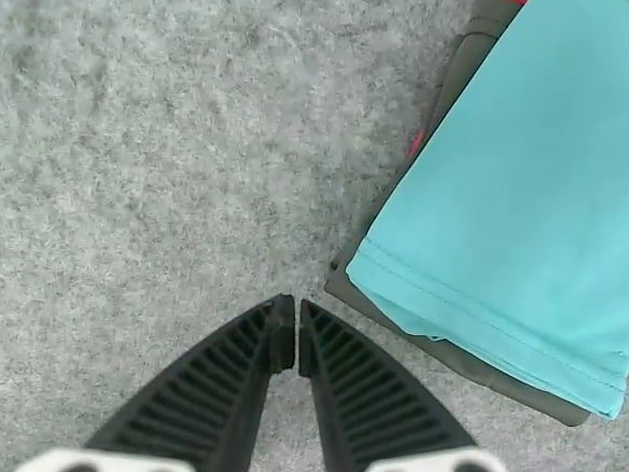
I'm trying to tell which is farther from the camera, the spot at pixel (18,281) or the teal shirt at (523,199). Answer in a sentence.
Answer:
Of the spot at pixel (18,281) and the teal shirt at (523,199), the one sitting further away is the spot at pixel (18,281).
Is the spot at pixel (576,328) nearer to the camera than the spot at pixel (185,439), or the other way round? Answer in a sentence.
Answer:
Depth-wise, of the spot at pixel (185,439) and the spot at pixel (576,328), the nearer is the spot at pixel (185,439).
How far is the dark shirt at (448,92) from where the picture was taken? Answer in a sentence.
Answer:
The camera depth at the dark shirt at (448,92) is 21.2 cm.
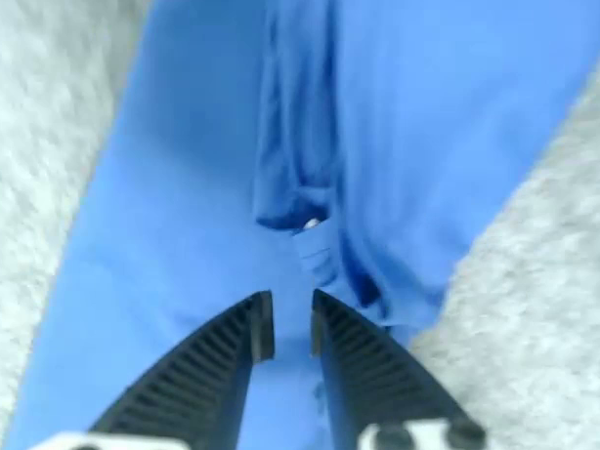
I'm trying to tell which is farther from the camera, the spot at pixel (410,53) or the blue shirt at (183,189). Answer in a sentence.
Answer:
Of the spot at pixel (410,53) and the blue shirt at (183,189), the one sitting further away is the blue shirt at (183,189).
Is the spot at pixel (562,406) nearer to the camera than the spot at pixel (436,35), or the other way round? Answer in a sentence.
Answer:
Depth-wise, of the spot at pixel (436,35) and the spot at pixel (562,406), the nearer is the spot at pixel (436,35).
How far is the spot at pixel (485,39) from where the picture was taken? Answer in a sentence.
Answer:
The camera depth at the spot at pixel (485,39) is 12.4 cm.
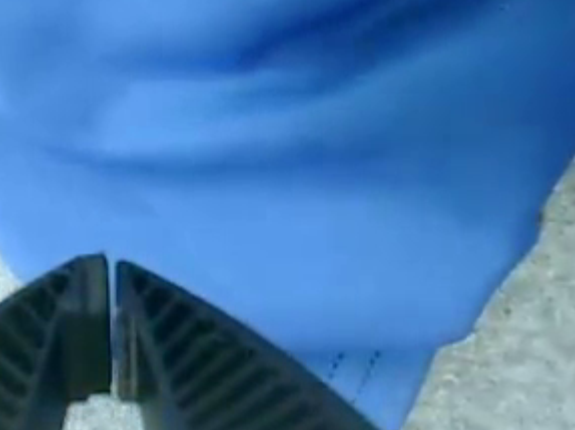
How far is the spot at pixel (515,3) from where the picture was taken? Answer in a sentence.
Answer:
The camera depth at the spot at pixel (515,3) is 16.5 cm.
